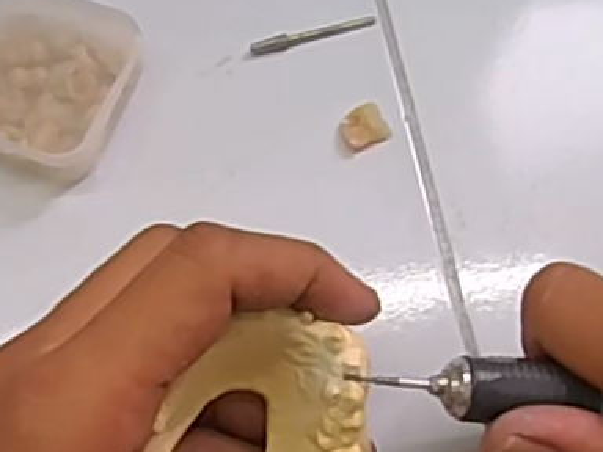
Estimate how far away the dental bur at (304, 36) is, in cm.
31.3
